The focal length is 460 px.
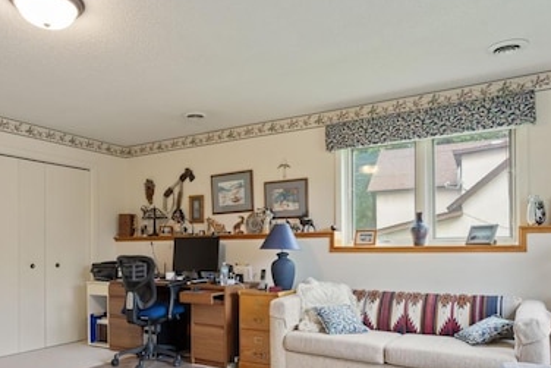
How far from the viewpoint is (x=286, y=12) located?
2.68 m

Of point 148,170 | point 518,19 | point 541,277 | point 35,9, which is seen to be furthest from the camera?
point 148,170

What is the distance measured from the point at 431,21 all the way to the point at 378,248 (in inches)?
78.2

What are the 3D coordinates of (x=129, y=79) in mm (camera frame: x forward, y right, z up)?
(3630, -1161, 812)

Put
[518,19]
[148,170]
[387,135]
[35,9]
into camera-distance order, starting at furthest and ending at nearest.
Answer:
[148,170] > [387,135] > [518,19] > [35,9]

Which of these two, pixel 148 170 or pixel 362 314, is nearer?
pixel 362 314

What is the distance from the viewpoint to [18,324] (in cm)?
448

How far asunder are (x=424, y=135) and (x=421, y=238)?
2.89 feet

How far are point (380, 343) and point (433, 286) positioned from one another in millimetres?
938

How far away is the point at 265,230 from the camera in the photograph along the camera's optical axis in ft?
15.6

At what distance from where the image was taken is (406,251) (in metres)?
4.02

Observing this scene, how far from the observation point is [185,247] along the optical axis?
493 centimetres

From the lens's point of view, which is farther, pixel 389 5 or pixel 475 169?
pixel 475 169

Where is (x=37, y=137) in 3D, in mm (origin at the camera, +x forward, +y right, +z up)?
(4868, -2600, 503)

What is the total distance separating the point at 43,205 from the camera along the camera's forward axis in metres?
4.89

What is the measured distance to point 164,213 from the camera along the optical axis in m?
5.54

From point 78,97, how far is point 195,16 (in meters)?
1.85

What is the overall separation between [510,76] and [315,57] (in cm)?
164

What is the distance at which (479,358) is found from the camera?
2.85 meters

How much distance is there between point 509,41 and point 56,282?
189 inches

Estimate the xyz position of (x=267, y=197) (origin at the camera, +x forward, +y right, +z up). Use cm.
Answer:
(483, -10, -15)

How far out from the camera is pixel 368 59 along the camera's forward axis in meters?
3.39

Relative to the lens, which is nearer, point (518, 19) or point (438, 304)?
point (518, 19)
